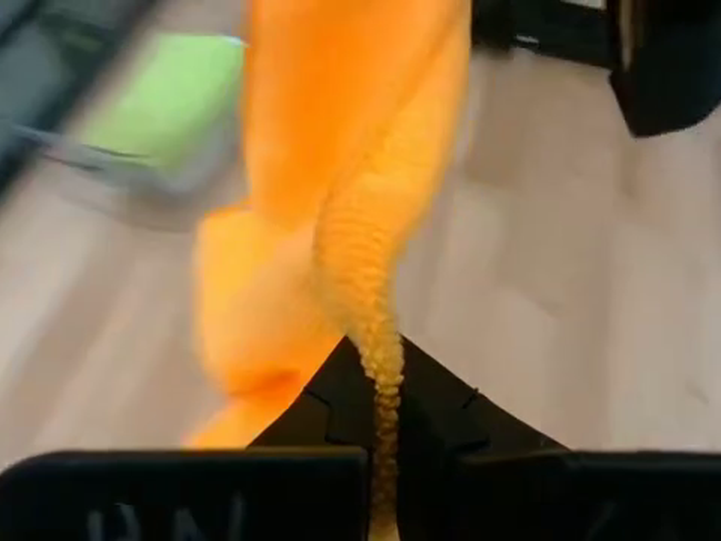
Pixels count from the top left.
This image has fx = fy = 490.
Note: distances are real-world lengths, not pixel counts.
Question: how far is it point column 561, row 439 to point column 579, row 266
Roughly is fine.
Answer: ~15 cm

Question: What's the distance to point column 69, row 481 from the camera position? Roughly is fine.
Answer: Approximately 3 cm.

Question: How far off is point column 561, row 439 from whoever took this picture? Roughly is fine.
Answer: 35 cm or so.

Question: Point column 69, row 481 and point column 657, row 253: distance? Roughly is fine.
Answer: My estimate is 49 cm.

